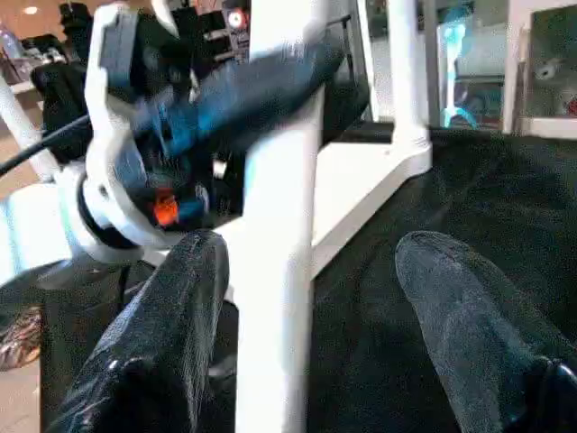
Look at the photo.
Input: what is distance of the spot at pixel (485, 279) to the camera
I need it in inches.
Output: 3.1in
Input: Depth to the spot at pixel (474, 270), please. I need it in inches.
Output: 3.2in
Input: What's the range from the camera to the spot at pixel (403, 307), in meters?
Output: 0.326m
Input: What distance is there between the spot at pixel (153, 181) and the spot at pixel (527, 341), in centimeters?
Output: 15.1cm
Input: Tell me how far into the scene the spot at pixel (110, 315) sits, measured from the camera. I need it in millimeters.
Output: 408mm
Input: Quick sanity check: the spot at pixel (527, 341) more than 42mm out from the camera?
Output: Yep
